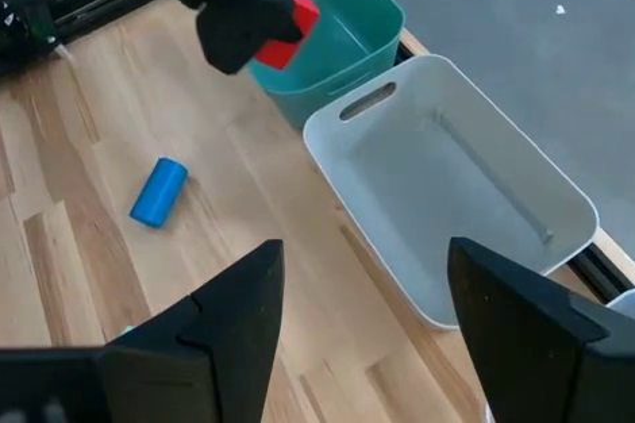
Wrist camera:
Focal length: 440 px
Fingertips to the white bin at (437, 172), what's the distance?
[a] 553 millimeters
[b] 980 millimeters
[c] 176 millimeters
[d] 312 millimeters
[d]
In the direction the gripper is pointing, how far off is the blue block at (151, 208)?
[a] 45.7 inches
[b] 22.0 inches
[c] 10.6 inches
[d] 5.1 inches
[c]
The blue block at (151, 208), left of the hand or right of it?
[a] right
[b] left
[b]
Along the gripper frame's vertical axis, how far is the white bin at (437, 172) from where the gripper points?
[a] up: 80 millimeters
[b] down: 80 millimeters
[b]
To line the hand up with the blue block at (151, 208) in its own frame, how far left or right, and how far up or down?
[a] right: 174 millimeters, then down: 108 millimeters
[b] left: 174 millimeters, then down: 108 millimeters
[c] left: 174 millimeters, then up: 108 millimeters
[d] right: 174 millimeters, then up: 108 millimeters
[b]
